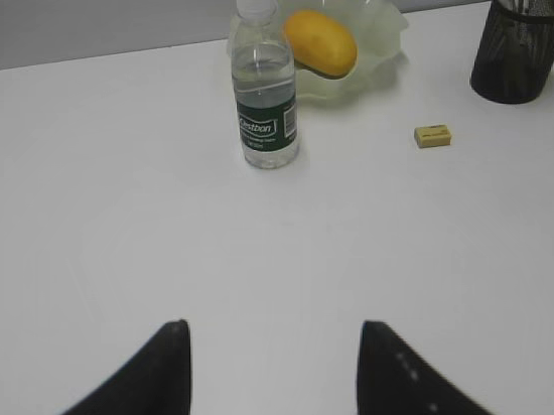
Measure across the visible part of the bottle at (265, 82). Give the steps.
Actual size ≈ 5.7 cm
Edges: (233, 87), (295, 79)
Apparent size = √((295 − 233)² + (87 − 79)²) = 63 px
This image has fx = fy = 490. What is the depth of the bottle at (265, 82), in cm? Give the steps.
Depth = focal length × actual size ÷ apparent size = 490 × 5.7 ÷ 63 = 44.3 cm
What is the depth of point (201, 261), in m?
0.44
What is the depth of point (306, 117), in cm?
56.7
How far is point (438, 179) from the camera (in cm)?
48.5
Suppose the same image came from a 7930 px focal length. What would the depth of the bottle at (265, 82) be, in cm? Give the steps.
Depth = focal length × actual size ÷ apparent size = 7930 × 5.7 ÷ 63 = 717.5 cm
